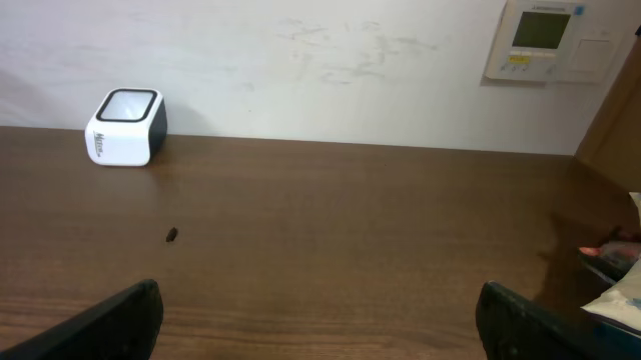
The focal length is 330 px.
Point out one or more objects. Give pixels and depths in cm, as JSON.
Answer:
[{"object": "scanner", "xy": [126, 127], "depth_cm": 47.4}]

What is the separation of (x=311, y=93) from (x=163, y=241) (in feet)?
1.171

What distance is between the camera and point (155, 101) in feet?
1.722

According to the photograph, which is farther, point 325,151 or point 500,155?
point 500,155

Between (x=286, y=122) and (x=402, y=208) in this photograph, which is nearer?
(x=402, y=208)

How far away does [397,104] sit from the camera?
59.6 cm

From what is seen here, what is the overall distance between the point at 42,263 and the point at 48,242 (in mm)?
33

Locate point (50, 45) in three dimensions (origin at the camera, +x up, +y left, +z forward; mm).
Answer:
(224, 447, 539)

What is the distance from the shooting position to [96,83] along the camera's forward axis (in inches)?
22.44

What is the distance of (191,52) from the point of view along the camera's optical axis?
0.548 metres

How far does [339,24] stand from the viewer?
529mm

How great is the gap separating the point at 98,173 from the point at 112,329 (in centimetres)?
48.4

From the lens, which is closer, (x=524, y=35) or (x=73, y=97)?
(x=524, y=35)

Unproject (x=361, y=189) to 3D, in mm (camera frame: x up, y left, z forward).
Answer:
(-15, -64, 483)

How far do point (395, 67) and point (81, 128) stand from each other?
0.592m

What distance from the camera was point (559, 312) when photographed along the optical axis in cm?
30.7

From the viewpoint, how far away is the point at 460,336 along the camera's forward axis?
0.913 ft

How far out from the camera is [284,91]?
0.582 meters
